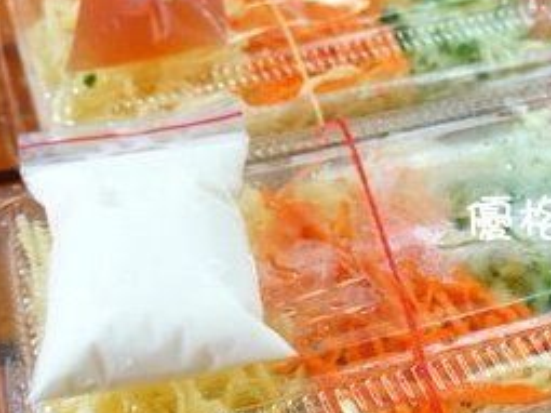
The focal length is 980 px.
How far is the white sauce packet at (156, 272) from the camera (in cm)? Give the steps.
Edges: (30, 394), (293, 348)
Physical size: about 6.7 cm
Size in pixels = sqrt((293 - 30)^2 + (394 - 348)^2) = 267 px
Depth = focal length * physical size / size in pixels = 980 * 6.7 / 267 = 24.6 cm
